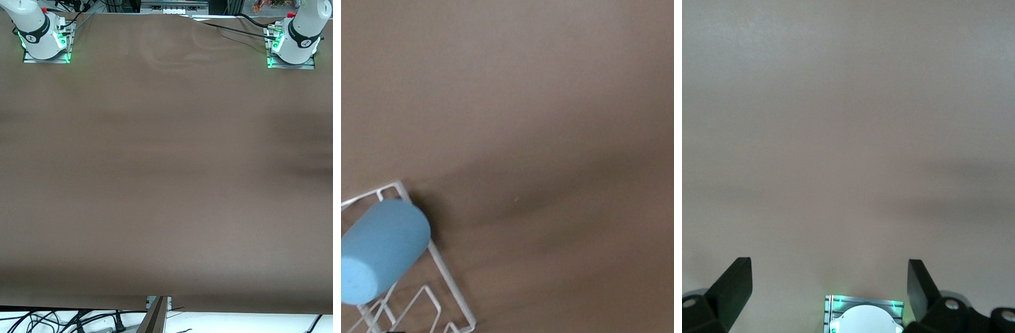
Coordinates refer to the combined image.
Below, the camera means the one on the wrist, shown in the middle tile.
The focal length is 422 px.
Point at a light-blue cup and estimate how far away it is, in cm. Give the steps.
Pixel: (376, 252)
Edge pixels: (350, 229), (401, 277)
Apparent size = sqrt((401 - 350)^2 + (277 - 229)^2) = 70 px
Physical size ≈ 6.9 cm
Distance = focal length * physical size / apparent size = 422 * 6.9 / 70 = 41.6 cm
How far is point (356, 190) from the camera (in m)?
0.516
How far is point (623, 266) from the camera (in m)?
0.552
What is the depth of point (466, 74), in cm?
47.5
